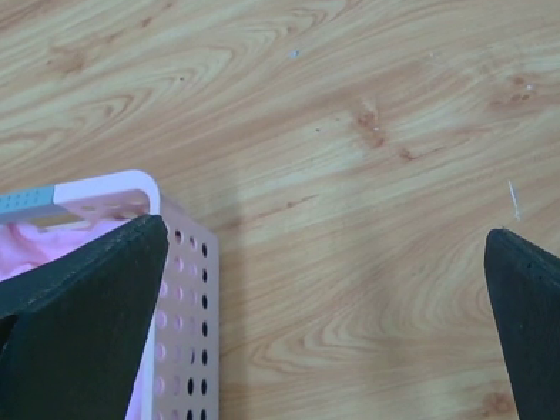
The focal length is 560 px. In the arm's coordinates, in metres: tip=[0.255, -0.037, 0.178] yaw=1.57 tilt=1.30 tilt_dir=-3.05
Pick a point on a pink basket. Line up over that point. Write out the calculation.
Pink basket: pixel (185, 360)
Spot straight below the gripper: (423, 322)
Error right in the image ≈ -0.112 m
Error up in the image ≈ -0.024 m
Image right, in the arm's axes = (cos(yaw), sin(yaw)) = (cos(1.57), sin(1.57)) = (0.001, 1.000)
Image up, in the arm's axes = (-sin(yaw), cos(yaw)) = (-1.000, 0.001)
Move = error right · image right + error up · image up = -0.112 · (0.001, 1.000) + (-0.024) · (-1.000, 0.001) = (0.024, -0.112) m
New position = tip + move = (0.255, -0.037) + (0.024, -0.112) = (0.279, -0.149) m
Length of the move = √(0.024² + (-0.112)²) = 0.115 m
Already lined up (within 0.02 m)? 0.115 ≥ 0.02, so no
